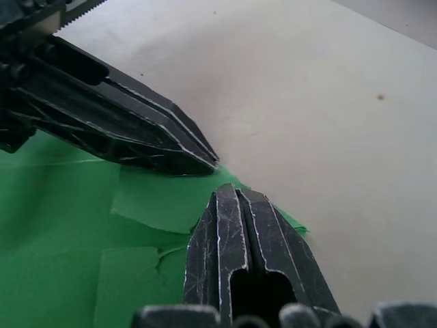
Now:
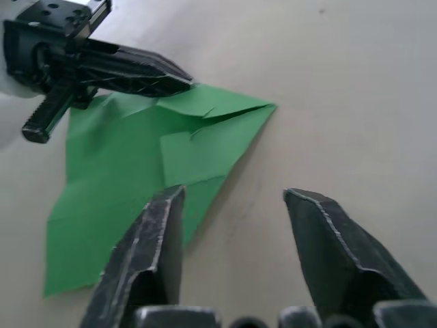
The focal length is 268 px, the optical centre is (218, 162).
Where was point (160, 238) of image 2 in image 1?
on the gripper
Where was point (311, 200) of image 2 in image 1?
on the gripper
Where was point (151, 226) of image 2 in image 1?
on the gripper
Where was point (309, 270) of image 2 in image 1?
on the gripper
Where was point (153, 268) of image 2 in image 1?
on the gripper
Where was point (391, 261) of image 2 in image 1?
on the gripper
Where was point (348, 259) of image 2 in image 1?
on the gripper
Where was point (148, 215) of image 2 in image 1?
on the gripper
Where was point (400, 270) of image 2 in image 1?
on the gripper
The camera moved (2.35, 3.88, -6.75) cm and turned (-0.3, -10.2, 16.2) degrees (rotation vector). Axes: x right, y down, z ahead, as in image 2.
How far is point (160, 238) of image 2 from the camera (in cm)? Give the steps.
Same point in image 1: it moves with the camera, so can't triangulate
Depth ≈ 6.4 cm
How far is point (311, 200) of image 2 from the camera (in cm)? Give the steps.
Same point in image 1: it moves with the camera, so can't triangulate
Depth ≈ 8.0 cm
